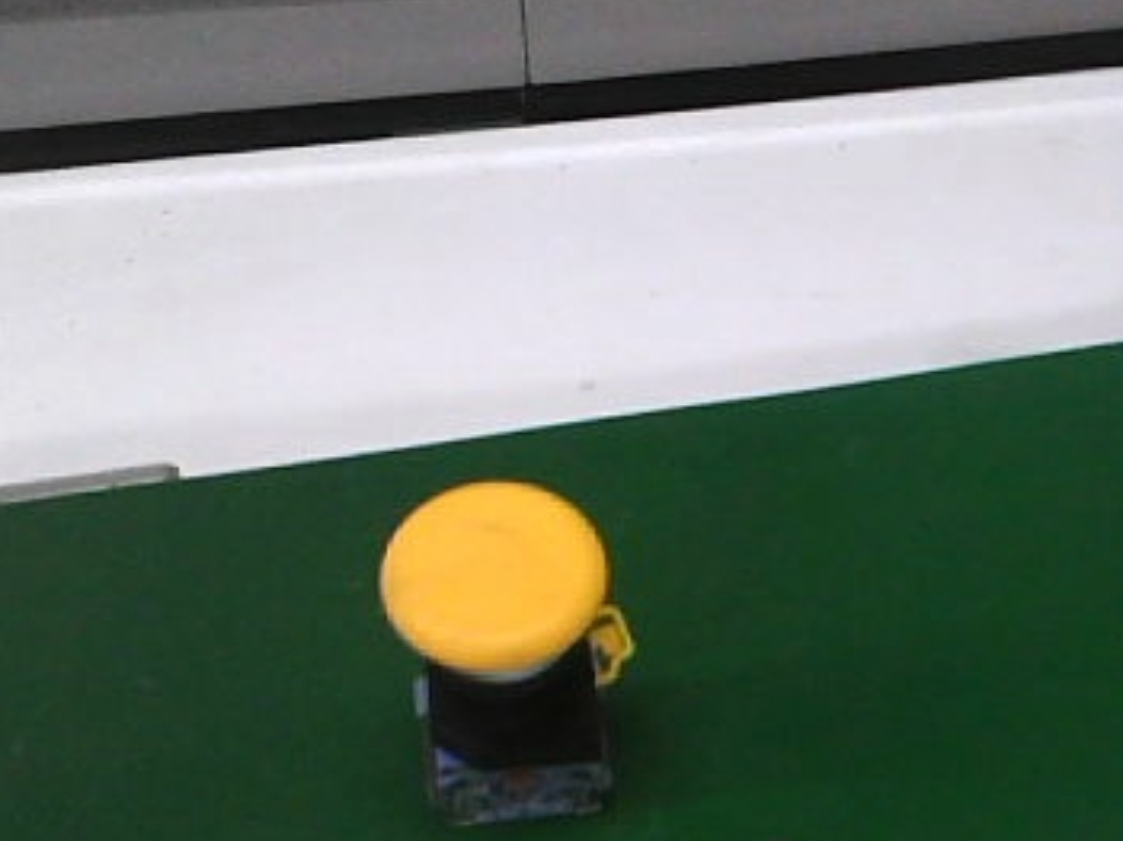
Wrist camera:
Input: What's the yellow button's width?
Output: about 38 mm
